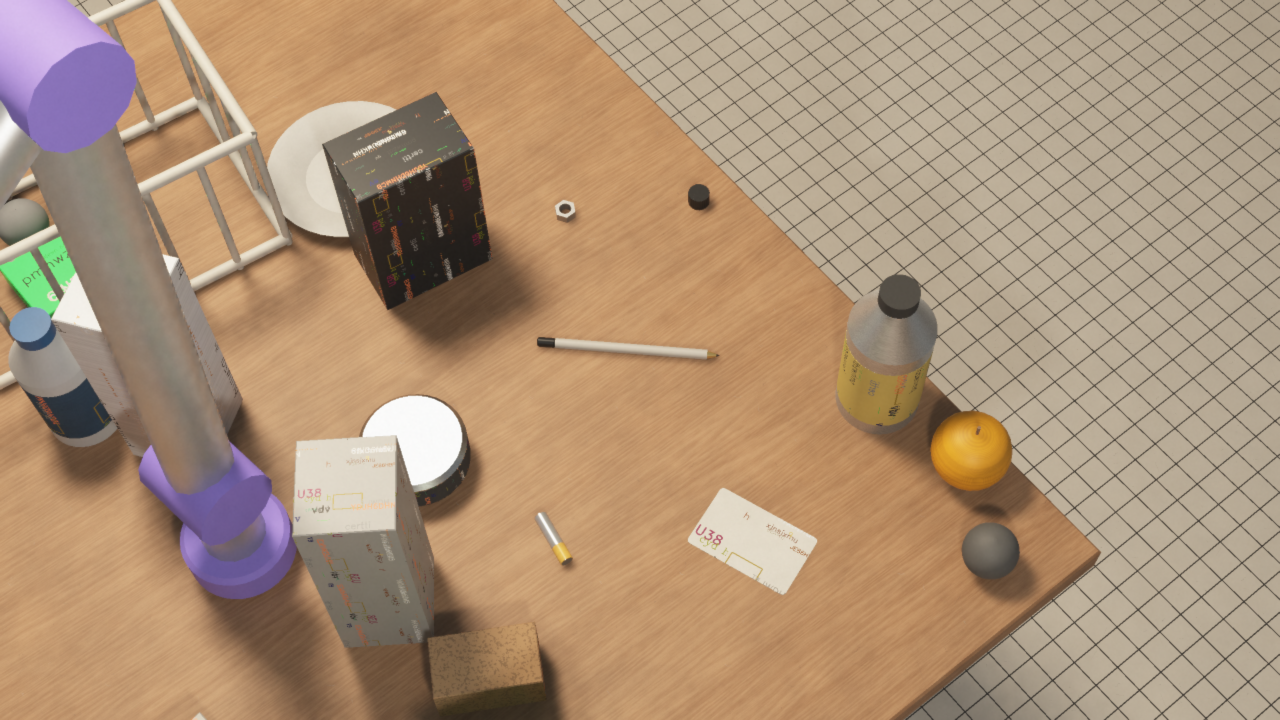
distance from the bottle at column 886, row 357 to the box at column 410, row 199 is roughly 0.38 m
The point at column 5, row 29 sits 0.82 m from the camera.
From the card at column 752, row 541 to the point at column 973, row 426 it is 0.19 m.
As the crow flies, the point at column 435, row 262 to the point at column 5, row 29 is 0.61 m.
